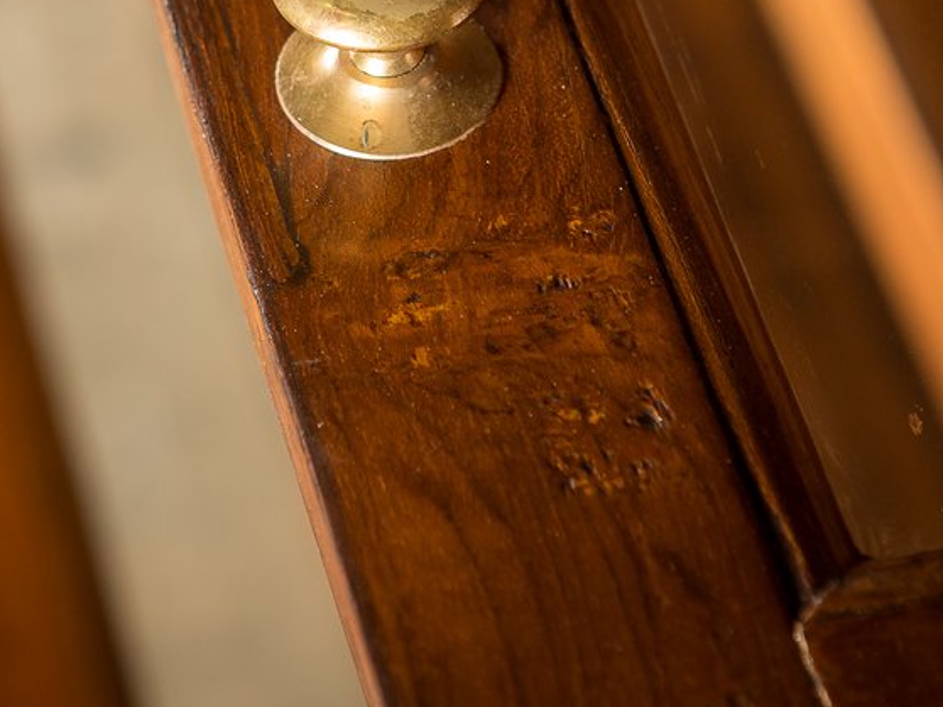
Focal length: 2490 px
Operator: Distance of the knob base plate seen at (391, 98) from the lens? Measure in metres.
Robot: 0.283 m.
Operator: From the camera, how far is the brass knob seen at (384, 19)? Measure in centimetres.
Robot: 27.1 cm.
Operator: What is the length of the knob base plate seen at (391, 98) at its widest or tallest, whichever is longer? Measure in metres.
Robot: 0.025 m.
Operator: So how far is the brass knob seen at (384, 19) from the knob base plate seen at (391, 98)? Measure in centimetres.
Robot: 1.6 cm.
